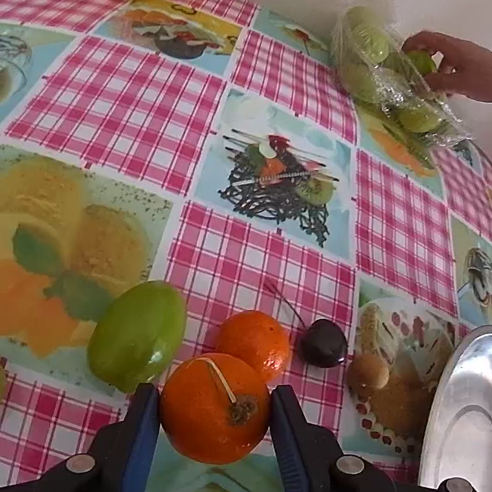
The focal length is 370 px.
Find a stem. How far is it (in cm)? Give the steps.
Position in the image: (222, 380)
Edges: (205, 357), (236, 403)
Apparent size = √((236 - 205)² + (403 - 357)²) = 55 px
Actual size ≈ 1.8 cm
Distance from the camera = focal length × actual size / apparent size = 370 × 1.8 / 55 = 12.1 cm
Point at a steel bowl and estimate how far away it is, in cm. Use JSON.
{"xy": [483, 415], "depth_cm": 25.1}
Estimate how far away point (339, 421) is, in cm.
20.3
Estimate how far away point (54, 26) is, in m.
0.229
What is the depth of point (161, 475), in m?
0.161
